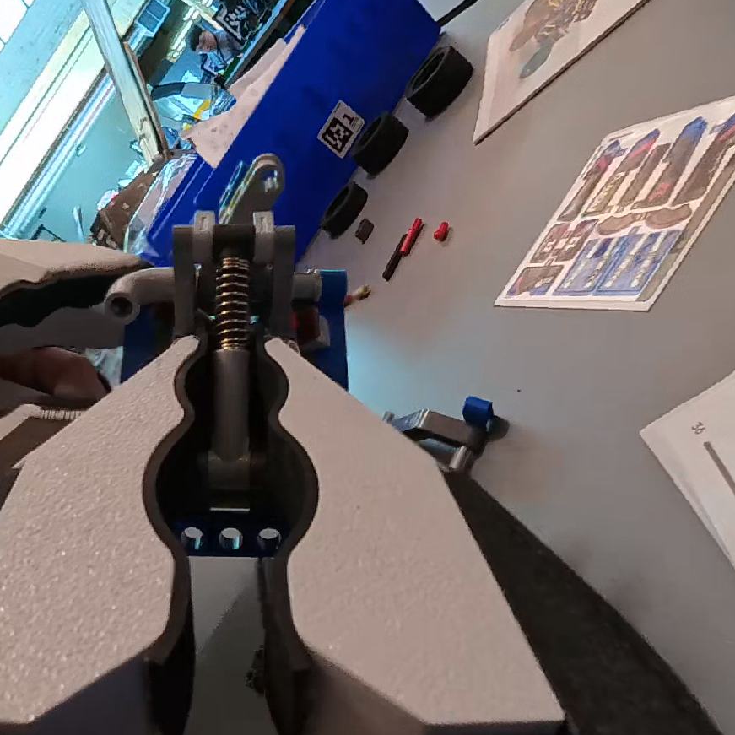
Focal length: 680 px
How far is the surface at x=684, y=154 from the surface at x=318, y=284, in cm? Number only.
16.3
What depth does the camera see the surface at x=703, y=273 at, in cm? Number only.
22.1
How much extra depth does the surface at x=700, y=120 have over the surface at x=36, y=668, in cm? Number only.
20.7
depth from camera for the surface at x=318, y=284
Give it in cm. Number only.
15.9
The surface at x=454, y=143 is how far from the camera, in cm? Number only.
45.4
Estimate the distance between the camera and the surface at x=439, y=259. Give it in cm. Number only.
36.8
